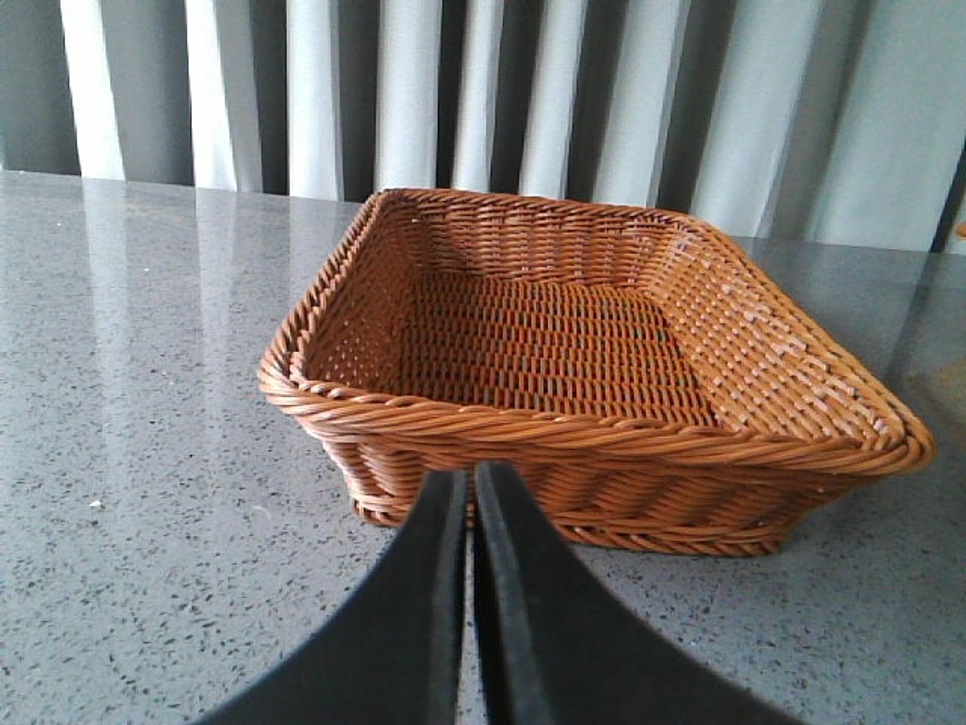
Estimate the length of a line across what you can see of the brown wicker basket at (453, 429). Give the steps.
Physical span: about 24.1 cm
Opposite edges: (270, 343), (903, 404)
Apparent span = sqrt((903 - 270)^2 + (404 - 343)^2) = 636 px
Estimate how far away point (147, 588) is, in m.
0.257
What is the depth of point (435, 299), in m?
0.504
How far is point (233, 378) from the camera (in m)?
0.397
